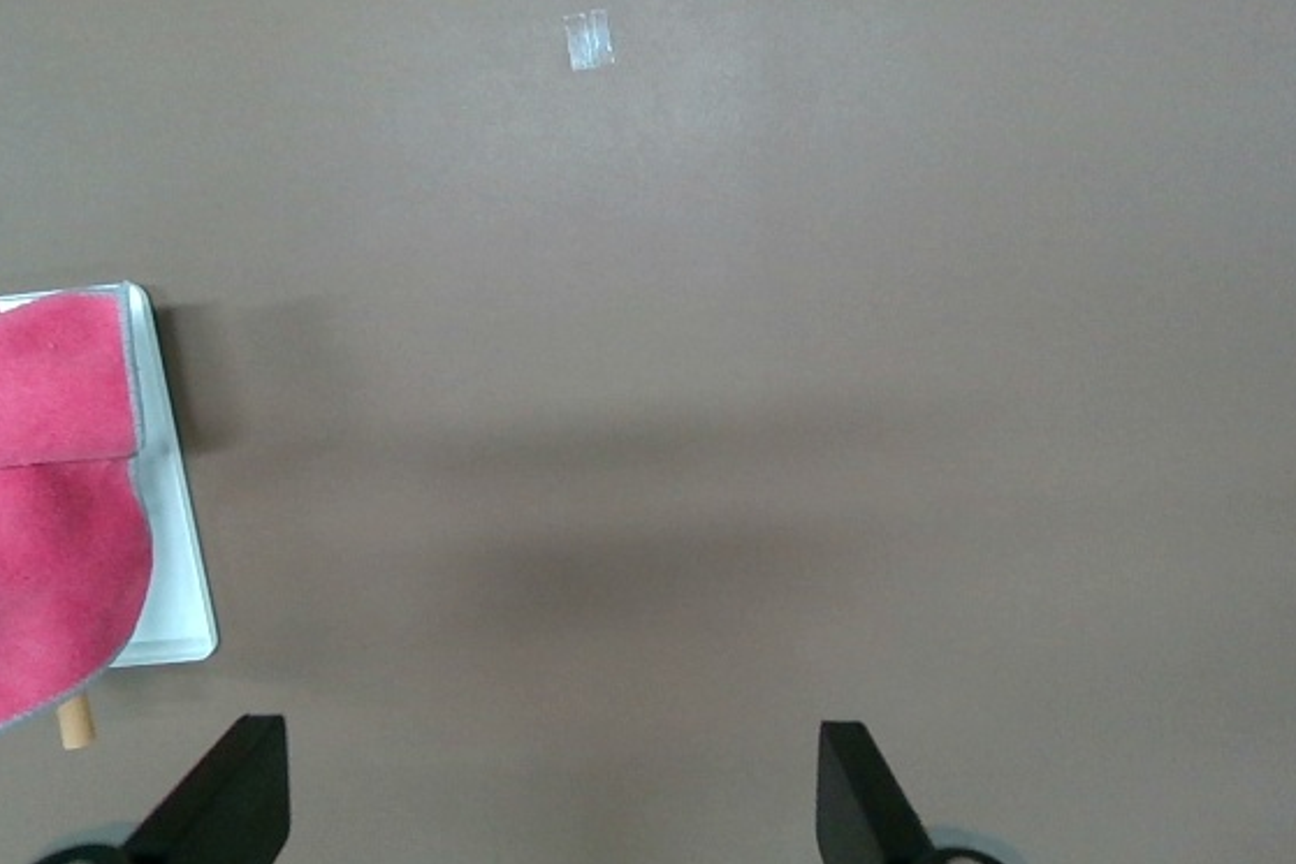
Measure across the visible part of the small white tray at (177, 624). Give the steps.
Physical size ≈ 24.2 cm
Edge pixels: (130, 284), (167, 660)
Size in pixels = sqrt((167 - 130)^2 + (660 - 284)^2) = 378 px
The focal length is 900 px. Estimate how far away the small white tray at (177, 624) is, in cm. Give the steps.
Distance = focal length * physical size / size in pixels = 900 * 24.2 / 378 = 57.6 cm
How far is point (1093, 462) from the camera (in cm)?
54.4
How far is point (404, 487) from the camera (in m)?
0.56
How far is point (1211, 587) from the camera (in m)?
0.56
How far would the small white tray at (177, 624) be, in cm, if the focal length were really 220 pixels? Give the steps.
Distance = focal length * physical size / size in pixels = 220 * 24.2 / 378 = 14.1 cm
